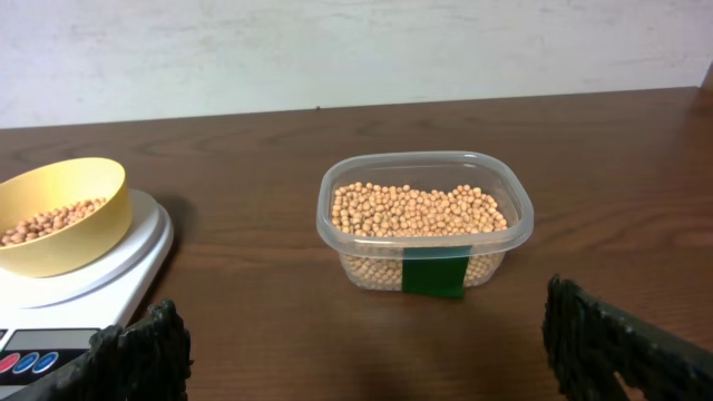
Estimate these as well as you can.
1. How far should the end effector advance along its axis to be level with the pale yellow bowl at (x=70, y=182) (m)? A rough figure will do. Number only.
0.24
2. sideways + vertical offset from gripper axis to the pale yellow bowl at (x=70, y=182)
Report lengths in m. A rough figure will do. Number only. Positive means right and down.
(-0.27, 0.05)
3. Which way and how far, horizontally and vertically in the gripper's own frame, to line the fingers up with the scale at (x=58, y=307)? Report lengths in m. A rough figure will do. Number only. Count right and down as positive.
(-0.23, 0.12)
